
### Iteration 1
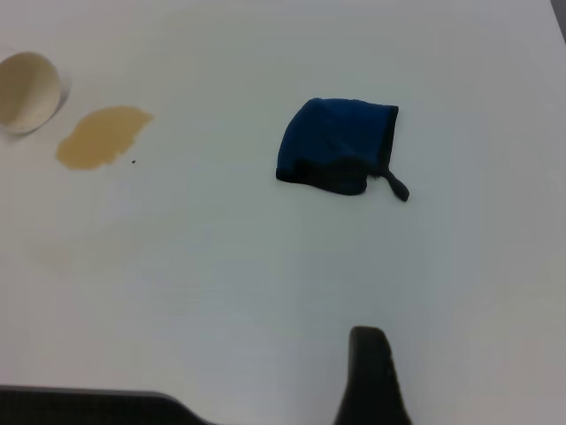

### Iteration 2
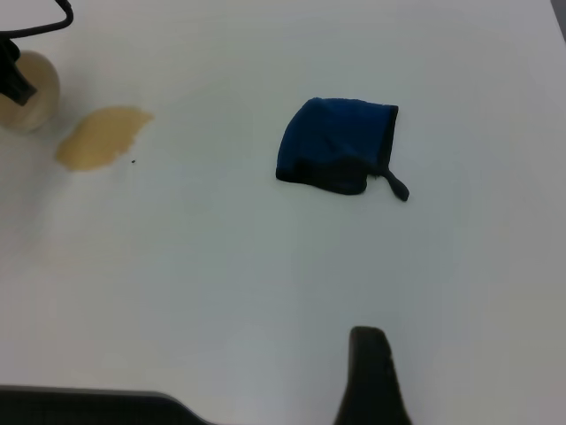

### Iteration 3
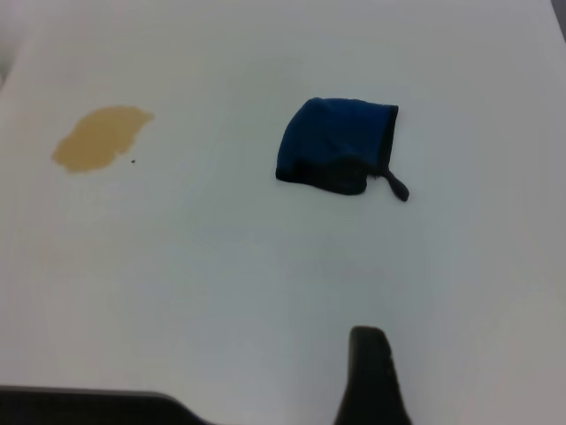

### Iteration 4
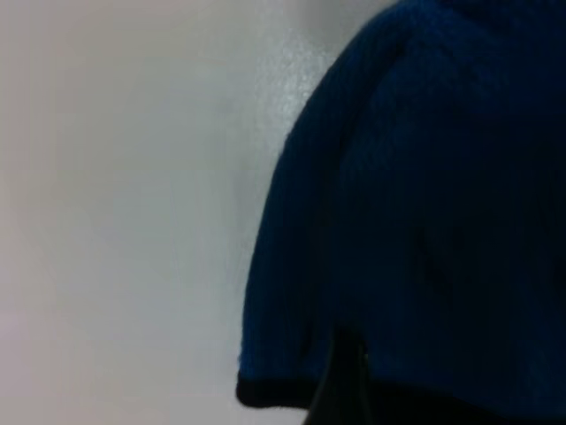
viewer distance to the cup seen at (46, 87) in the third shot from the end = 0.583 m.
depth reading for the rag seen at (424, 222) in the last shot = 0.157 m.
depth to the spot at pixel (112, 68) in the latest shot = 0.159 m.
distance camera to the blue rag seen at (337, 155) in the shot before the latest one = 0.593 m.
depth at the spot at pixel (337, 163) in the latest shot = 0.157 m.
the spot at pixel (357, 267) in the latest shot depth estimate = 0.162 m.
